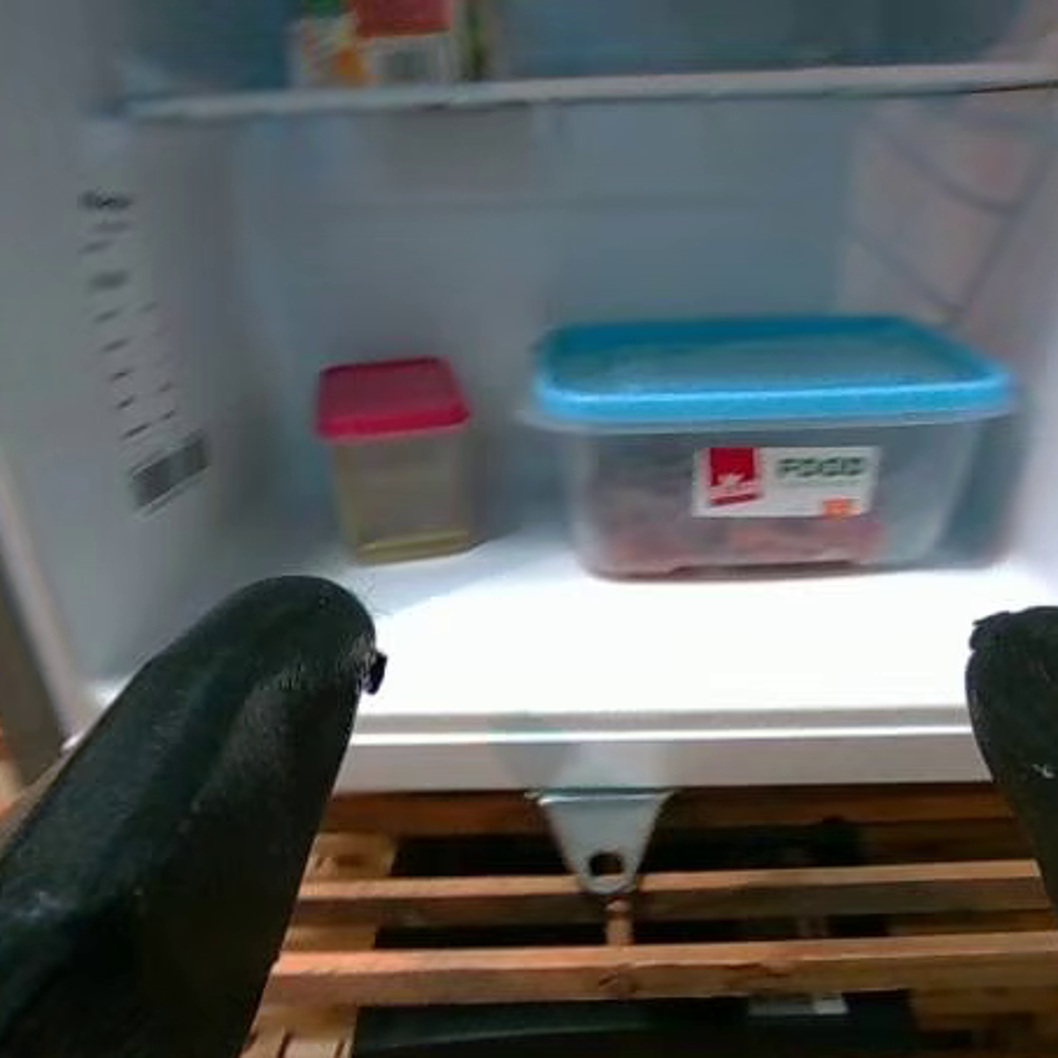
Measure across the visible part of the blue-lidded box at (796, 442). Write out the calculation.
Physical span ≈ 15.9 cm
Edge pixels: (566, 451), (980, 435)
Apparent span = √((980 - 566)² + (451 - 435)²) = 414 px
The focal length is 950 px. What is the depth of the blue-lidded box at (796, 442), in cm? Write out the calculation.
Distance = focal length × physical span / apparent span = 950 × 15.9 / 414 = 36.5 cm
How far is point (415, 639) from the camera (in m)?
0.369
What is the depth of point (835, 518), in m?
0.377
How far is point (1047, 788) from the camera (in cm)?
8.5
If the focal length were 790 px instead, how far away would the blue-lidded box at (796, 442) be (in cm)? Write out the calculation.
Distance = focal length × physical span / apparent span = 790 × 15.9 / 414 = 30.3 cm
